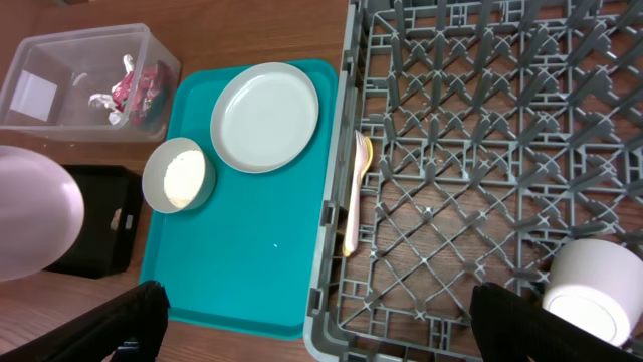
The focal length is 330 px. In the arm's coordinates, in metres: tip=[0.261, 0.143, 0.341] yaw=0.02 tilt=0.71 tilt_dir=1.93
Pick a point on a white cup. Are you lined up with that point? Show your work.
White cup: pixel (595, 288)
Spot straight below the gripper: (392, 267)
Gap right in the picture ≈ 0.166 m
Gap up in the picture ≈ -0.010 m
Picture right, in the arm's axes = (cos(yaw), sin(yaw)) = (cos(0.02), sin(0.02)) = (1.000, 0.020)
Picture up, in the arm's axes = (-sin(yaw), cos(yaw)) = (-0.020, 1.000)
Move = gap right × picture right + gap up × picture up = 0.166 × (1.000, 0.020) + (-0.010) × (-0.020, 1.000) = (0.166, -0.007) m
New position = tip + move = (0.261, 0.143) + (0.166, -0.007) = (0.427, 0.136) m
Length of the move = √(0.166² + (-0.007)²) = 0.166 m
Lined up (within 0.02 m)? 0.166 ≥ 0.02, so no
